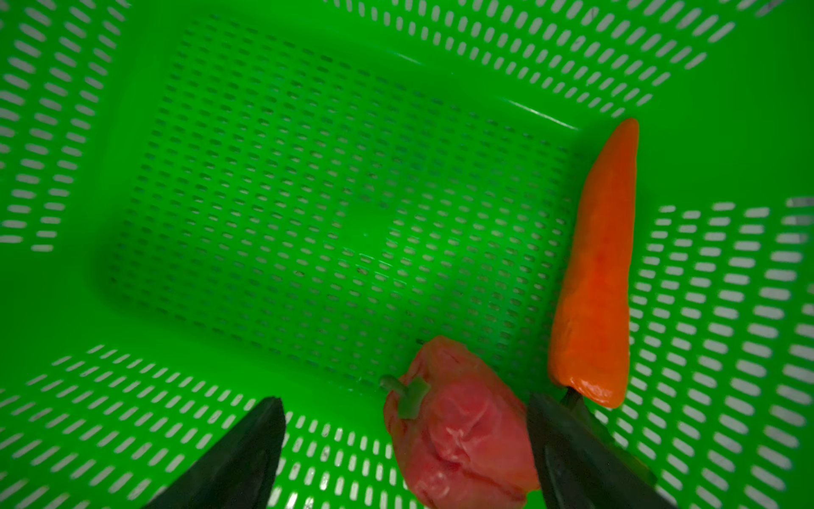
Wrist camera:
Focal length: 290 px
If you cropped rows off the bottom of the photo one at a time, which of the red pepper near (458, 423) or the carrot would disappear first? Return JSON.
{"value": "the red pepper"}
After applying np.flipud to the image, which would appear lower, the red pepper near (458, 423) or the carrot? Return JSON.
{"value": "the carrot"}
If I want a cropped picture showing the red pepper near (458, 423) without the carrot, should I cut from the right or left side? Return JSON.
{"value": "right"}
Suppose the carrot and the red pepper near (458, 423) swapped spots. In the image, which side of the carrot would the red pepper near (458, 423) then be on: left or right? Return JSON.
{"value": "right"}
